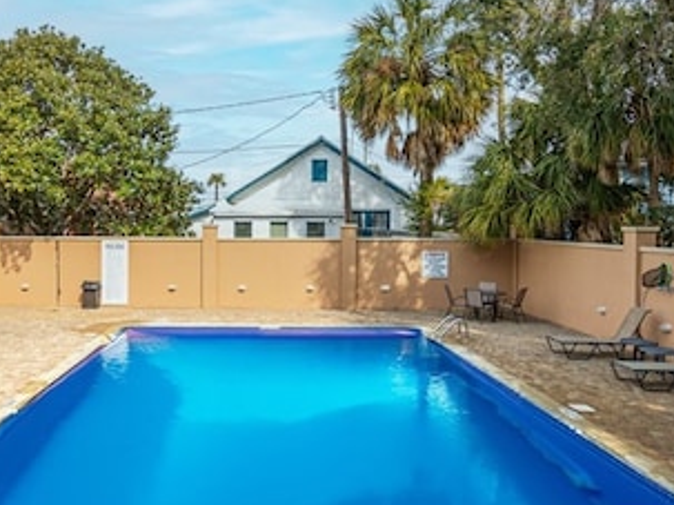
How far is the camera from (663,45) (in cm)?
1264

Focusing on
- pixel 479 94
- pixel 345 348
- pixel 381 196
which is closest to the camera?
pixel 345 348

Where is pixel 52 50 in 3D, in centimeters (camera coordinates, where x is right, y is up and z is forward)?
(-945, 670, 2138)

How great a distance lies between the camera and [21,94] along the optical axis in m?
18.5

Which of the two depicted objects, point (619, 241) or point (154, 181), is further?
point (154, 181)

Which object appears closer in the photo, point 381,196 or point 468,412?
point 468,412

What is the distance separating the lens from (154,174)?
20.0 metres

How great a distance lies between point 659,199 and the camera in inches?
573

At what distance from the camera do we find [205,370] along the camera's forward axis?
12649mm

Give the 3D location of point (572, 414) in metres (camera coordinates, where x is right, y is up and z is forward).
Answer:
(2.69, -1.87, 8.24)

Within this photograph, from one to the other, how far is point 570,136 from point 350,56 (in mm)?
7013

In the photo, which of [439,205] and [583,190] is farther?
[439,205]

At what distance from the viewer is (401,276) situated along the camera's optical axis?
19.5 meters

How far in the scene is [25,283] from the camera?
18.7 m

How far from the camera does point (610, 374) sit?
35.4ft

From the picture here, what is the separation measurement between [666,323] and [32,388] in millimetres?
10068

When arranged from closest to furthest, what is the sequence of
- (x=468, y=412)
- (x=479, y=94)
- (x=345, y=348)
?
(x=468, y=412), (x=345, y=348), (x=479, y=94)

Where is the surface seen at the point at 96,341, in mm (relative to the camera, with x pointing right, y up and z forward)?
(-4787, -1757, 13031)

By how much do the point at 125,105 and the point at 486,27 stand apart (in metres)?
10.8

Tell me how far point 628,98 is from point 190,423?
9.81 metres

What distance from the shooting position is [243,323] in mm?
16313

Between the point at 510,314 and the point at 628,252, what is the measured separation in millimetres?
5185

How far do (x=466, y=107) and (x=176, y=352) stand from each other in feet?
32.1
